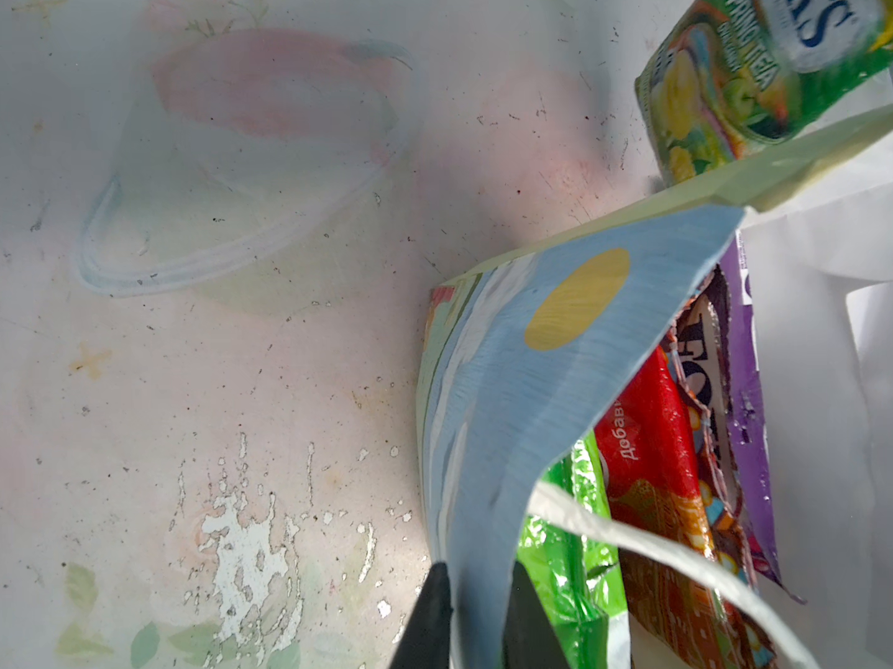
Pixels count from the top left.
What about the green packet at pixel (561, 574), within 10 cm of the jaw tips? Yes
